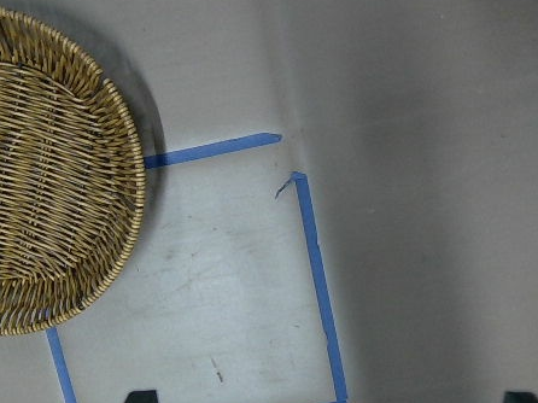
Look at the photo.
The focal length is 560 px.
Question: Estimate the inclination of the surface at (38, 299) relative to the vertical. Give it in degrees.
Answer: 45°.

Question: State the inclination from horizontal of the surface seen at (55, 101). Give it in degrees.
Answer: 1°.

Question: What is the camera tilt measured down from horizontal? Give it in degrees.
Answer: 81°.

